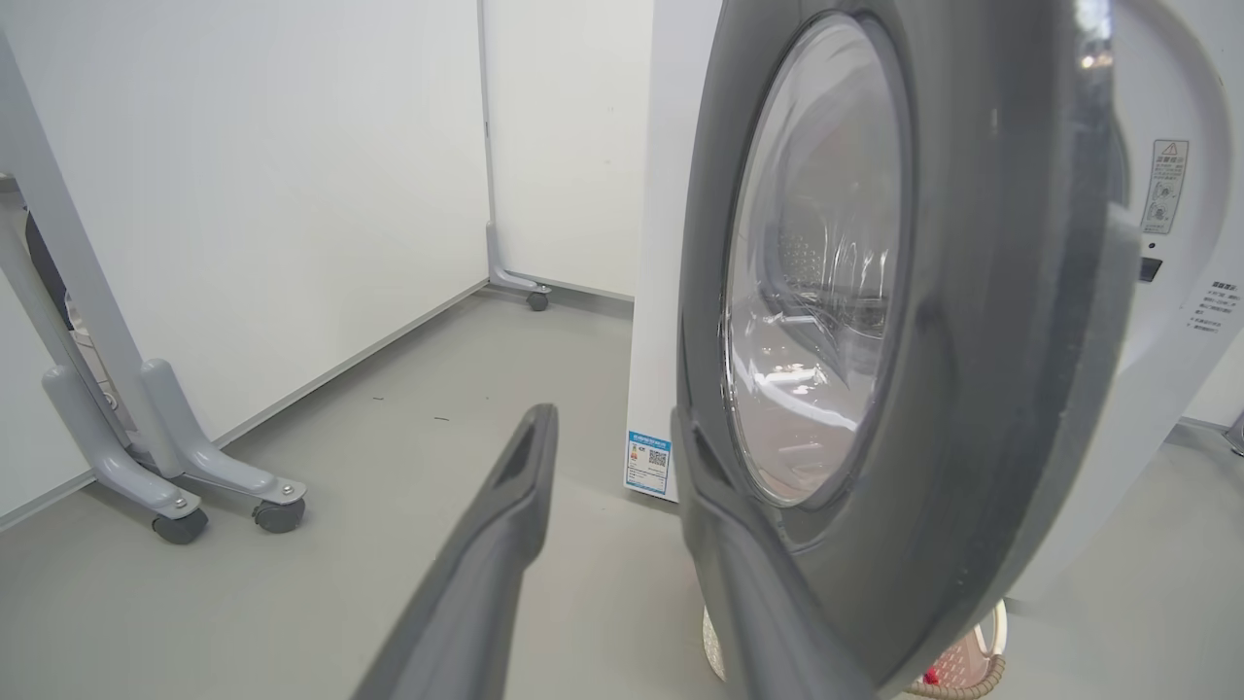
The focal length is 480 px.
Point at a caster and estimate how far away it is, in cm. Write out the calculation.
Position in the image: (278, 518)
Edge pixels: (254, 518), (302, 515)
Apparent size = √((302 - 254)² + (518 - 515)²) = 48 px
True size ≈ 5.4 cm
Distance = focal length · true size / apparent size = 480 · 5.4 / 48 = 54.0 cm
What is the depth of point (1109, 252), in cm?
8.4
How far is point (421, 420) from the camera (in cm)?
75.3
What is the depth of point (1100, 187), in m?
0.08
